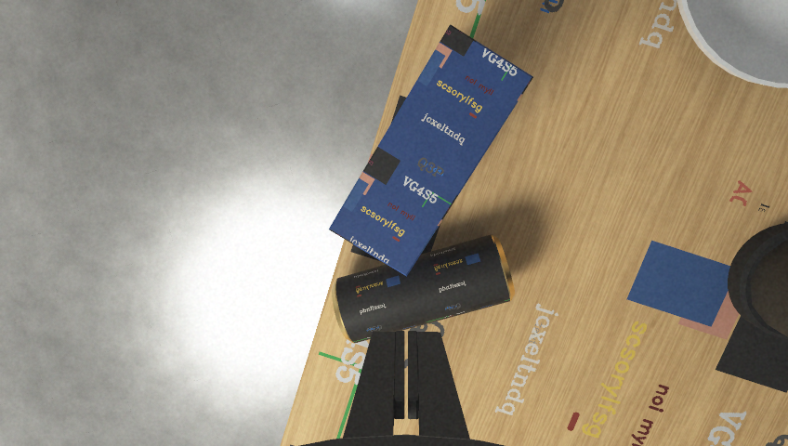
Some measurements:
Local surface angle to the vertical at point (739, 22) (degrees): 86 degrees
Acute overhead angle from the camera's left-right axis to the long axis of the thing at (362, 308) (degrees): 17 degrees
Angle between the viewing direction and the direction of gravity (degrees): 11 degrees
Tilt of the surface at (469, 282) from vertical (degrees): 82 degrees
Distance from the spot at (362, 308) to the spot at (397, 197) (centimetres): 16.7 centimetres
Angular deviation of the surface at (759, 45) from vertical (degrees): 61 degrees
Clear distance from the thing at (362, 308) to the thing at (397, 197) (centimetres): 2.8 centimetres
